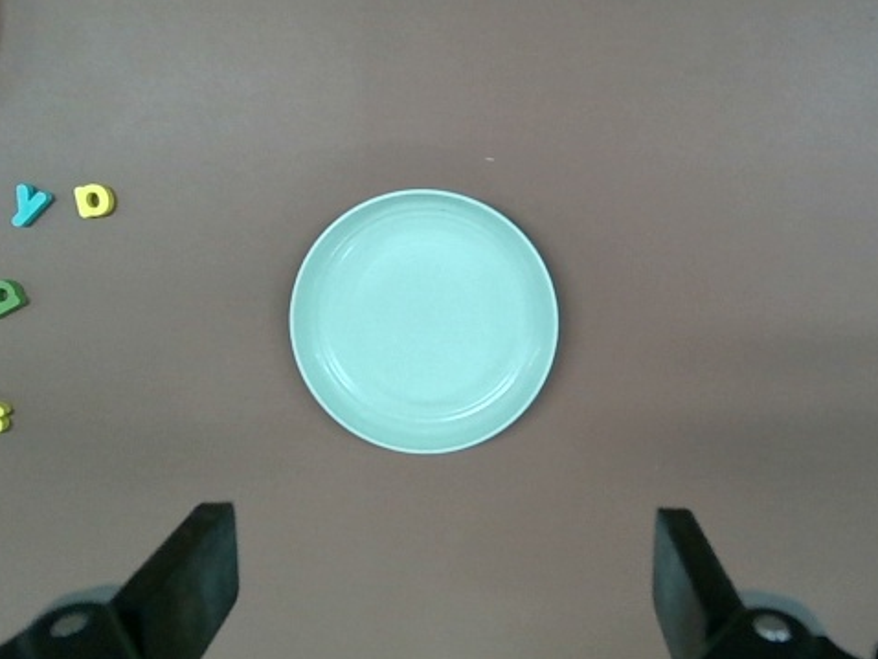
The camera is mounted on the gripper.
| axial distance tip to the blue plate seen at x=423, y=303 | 0.379 m |
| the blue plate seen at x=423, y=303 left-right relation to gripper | left |
